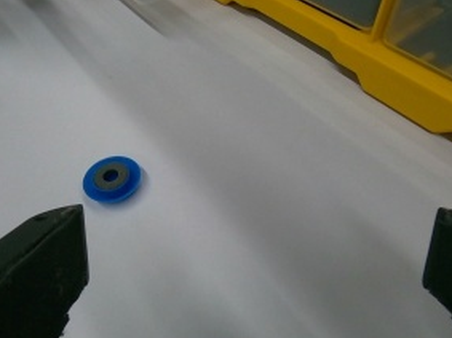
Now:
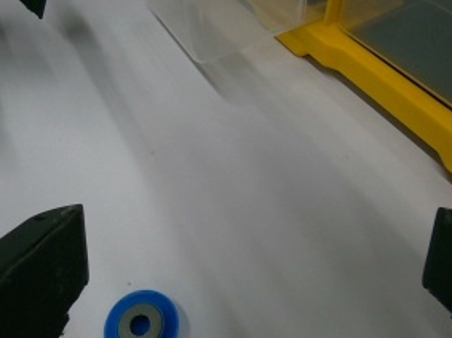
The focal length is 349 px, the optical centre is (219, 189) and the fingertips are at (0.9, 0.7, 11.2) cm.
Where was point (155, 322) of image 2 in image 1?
[122, 173]
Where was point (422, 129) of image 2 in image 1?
[315, 36]
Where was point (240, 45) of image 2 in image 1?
out of view
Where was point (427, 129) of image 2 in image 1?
[318, 34]
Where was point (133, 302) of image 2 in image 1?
[107, 162]
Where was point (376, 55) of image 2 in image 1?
out of view
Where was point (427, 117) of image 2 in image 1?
[316, 24]
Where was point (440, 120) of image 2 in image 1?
[324, 24]
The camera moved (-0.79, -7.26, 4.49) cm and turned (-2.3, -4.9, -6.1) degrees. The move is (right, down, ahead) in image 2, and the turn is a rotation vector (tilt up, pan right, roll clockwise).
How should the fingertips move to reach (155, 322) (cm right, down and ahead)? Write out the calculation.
Match in image 1: (122, 173)
Lens distortion: small
With the camera's turn undone = (122, 173) rotated by (2.3, 4.9, 6.1) degrees = (156, 151)
Parallax in y = 151 - 322 = -171 px
Pixels from centre = 151 - 189 = -38 px
Depth = (focal length * move down - pixels from centre * move ahead) / parallax = (349 * (-7.26) - (-38) * 4.49) / (-171) = (-2533.74 - (-170.62)) / (-171) = -2363.12 / (-171) = 13.8 cm
Right of the camera = (x - centre x) * depth / focal length = (155 - 219) * 13.8 / 349 = -2.5 cm
Down from the camera = (y - centre y) * depth / focal length = (322 - 189) * 13.8 / 349 = 5.3 cm
From the fingertips = (right, down, depth) - fingertips = (-2.5, 5.3, 13.8) - (0.9, 0.7, 11.2) = (-3.4, 4.6, 2.6) cm
Between the fingers? no
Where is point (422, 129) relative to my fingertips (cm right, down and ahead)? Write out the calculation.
Match in image 1: (315, 36)
Lens distortion: small
With the camera's turn undone = (315, 36) rotated by (2.3, 4.9, 6.1) degrees = (368, 27)
Parallax in y = 27 - 129 = -102 px
Pixels from centre = 27 - 189 = -162 px
Depth = (focal length * move down - pixels from centre * move ahead) / parallax = (349 * (-7.26) - (-162) * 4.49) / (-102) = (-2533.74 - (-727.38)) / (-102) = -1806.36 / (-102) = 17.7 cm
Right of the camera = (x - centre x) * depth / focal length = (422 - 219) * 17.7 / 349 = 10.3 cm
Down from the camera = (y - centre y) * depth / focal length = (129 - 189) * 17.7 / 349 = -3.0 cm
From the fingertips = (right, down, depth) - fingertips = (10.3, -3.0, 17.7) - (0.9, 0.7, 11.2) = (9.4, -3.7, 6.5) cm
Between the fingers? no
